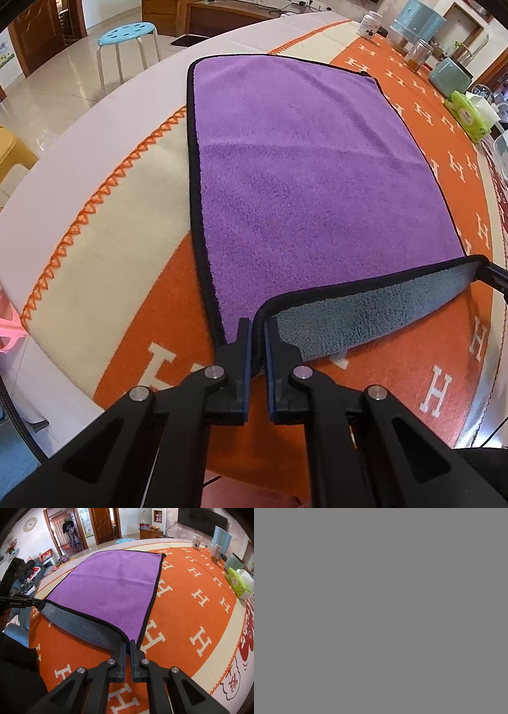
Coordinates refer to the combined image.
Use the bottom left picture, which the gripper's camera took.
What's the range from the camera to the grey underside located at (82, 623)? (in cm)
15.8 cm
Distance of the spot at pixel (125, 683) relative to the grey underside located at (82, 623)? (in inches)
4.8 in
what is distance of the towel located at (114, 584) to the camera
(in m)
0.218 m
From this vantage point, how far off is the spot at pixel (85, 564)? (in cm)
28.9 cm
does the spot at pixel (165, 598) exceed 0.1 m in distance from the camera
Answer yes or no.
Yes
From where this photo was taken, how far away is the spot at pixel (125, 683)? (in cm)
12.2 cm
